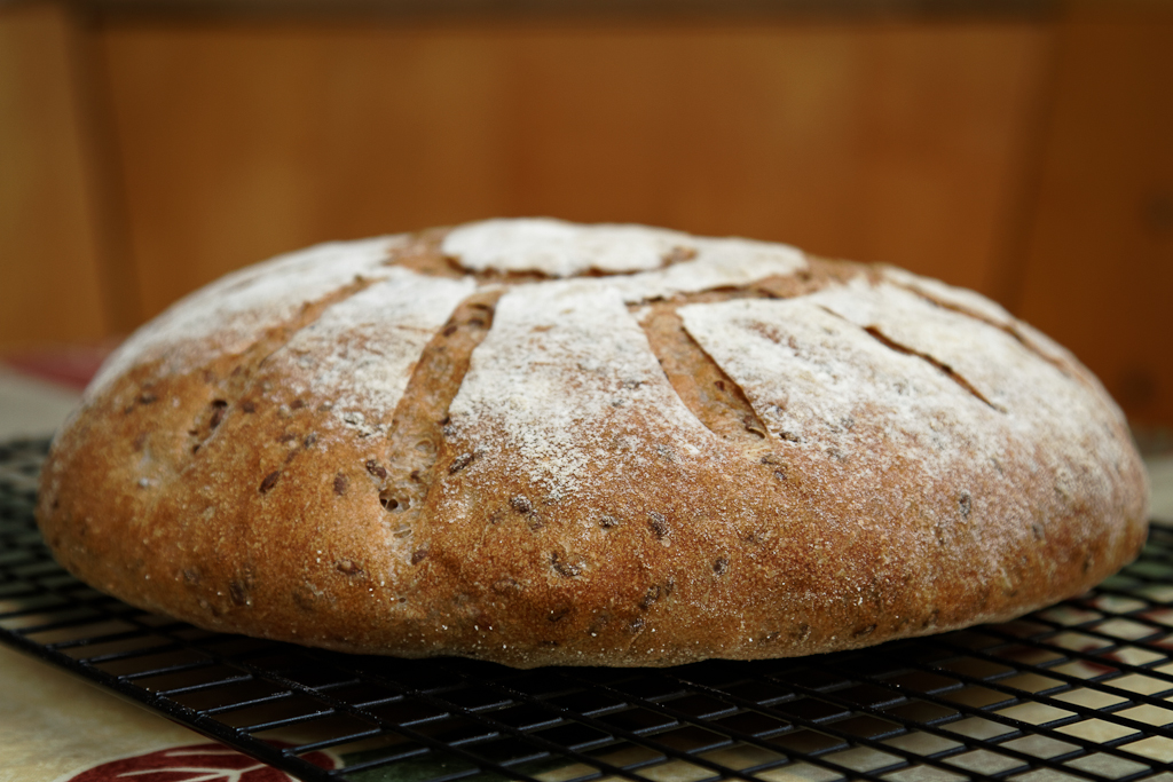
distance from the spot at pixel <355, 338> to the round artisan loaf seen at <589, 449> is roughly 64 millimetres
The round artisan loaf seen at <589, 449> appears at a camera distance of 378 millimetres.
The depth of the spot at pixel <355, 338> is 401 millimetres.
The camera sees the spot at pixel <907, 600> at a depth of 378 millimetres.
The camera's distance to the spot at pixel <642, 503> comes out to 373 millimetres.
